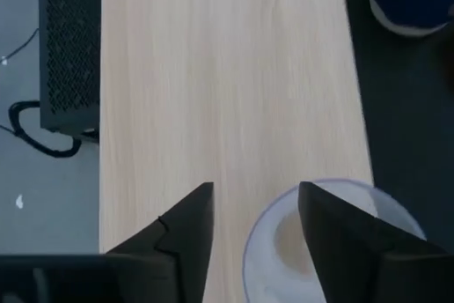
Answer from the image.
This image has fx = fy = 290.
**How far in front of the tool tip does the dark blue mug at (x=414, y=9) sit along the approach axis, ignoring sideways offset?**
244 mm

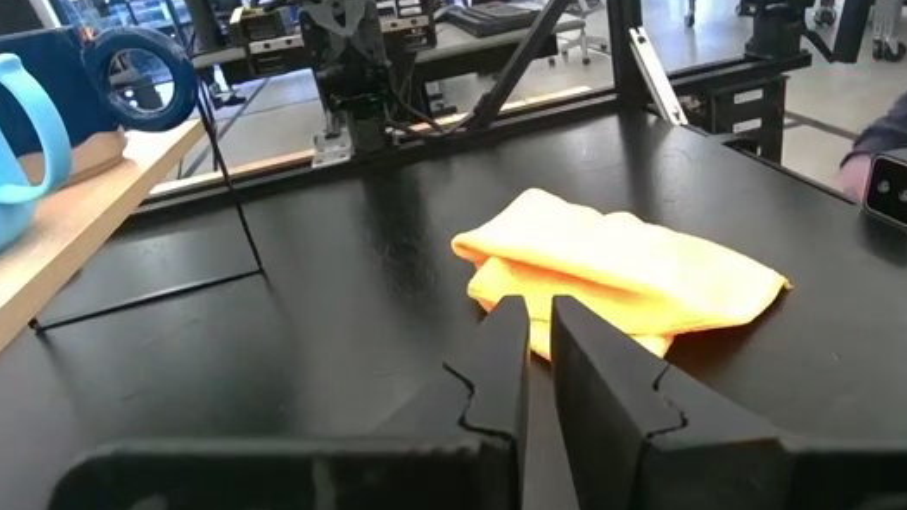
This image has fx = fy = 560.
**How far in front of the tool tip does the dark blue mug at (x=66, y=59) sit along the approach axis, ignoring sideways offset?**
250 mm

